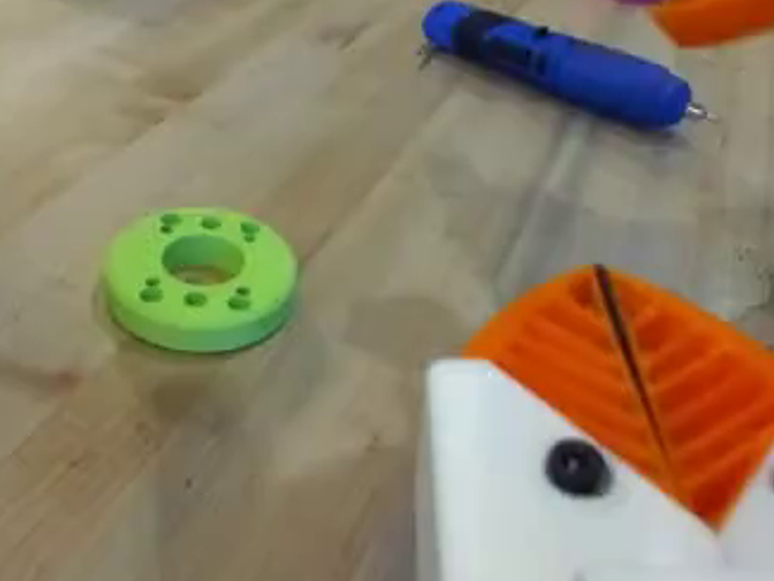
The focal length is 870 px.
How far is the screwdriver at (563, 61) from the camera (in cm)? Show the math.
True size ≈ 4.3 cm
Edges: (552, 96), (572, 37)
Apparent size = √((572 - 552)² + (96 - 37)²) = 62 px
Depth = focal length × true size / apparent size = 870 × 4.3 / 62 = 60.3 cm
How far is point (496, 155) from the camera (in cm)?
56.5
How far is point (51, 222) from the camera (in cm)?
43.5
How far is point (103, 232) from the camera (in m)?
0.437
